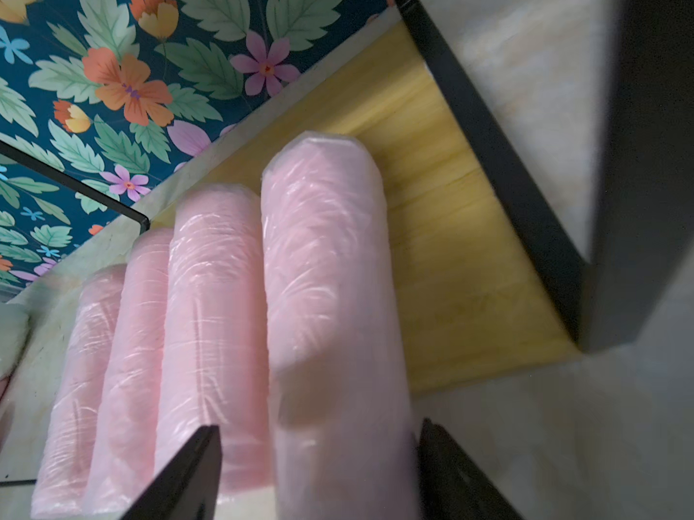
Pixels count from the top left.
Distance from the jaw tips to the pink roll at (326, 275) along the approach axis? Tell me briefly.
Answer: Estimated 24 mm.
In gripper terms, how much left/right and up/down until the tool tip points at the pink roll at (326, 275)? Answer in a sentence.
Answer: Slide 4 mm to the right and 39 mm up.
